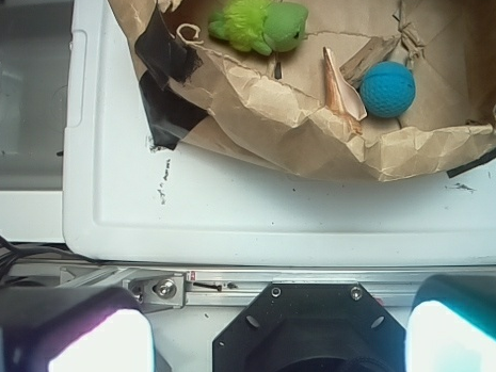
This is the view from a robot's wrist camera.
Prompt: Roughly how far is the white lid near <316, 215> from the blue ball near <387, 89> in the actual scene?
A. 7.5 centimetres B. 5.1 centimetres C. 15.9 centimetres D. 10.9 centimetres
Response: D.

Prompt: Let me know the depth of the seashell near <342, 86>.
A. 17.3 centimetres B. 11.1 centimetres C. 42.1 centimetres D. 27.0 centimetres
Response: D.

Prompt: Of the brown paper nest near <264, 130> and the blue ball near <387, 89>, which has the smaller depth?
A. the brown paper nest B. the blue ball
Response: A.

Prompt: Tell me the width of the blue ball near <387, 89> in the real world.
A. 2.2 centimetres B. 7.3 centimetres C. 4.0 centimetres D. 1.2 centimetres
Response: C.

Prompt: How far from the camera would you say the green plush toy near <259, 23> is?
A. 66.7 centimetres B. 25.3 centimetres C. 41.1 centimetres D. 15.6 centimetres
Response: B.

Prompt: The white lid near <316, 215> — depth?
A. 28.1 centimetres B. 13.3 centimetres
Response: A.

